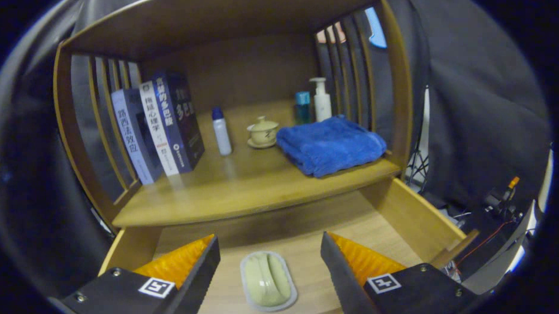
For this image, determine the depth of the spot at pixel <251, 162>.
16.8 inches.
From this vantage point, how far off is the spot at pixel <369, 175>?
12.2 inches.
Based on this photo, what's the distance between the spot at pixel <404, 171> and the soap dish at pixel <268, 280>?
12.2 inches.
